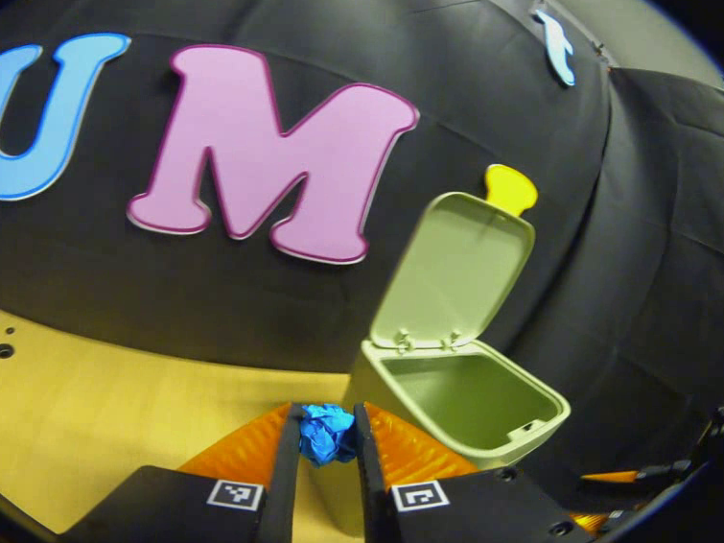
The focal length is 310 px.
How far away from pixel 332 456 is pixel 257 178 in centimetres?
38.5

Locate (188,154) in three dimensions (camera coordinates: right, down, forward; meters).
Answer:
(-0.227, -0.179, 0.334)

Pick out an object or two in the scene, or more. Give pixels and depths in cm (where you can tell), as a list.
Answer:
- blue crumpled paper (326,431): 11.6 cm
- wooden desktop (75,406)
- pale green bin (468,400): 40.2 cm

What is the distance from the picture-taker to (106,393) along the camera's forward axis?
34.6 centimetres

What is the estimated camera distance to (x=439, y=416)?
43.7cm

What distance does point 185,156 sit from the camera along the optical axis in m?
0.33

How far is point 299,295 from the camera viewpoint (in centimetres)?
49.4

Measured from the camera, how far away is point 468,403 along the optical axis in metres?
0.40

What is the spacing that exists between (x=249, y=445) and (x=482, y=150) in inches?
23.12

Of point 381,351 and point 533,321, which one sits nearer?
point 381,351

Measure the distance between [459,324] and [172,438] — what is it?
470mm

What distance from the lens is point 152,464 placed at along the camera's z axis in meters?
0.27

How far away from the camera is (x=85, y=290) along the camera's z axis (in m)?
0.36

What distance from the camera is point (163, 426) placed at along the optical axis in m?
0.35

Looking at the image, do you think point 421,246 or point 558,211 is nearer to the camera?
point 421,246

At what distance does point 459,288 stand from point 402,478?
305mm

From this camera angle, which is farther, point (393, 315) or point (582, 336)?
point (582, 336)

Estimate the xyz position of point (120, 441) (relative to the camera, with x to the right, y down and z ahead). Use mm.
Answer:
(-345, 292, 276)
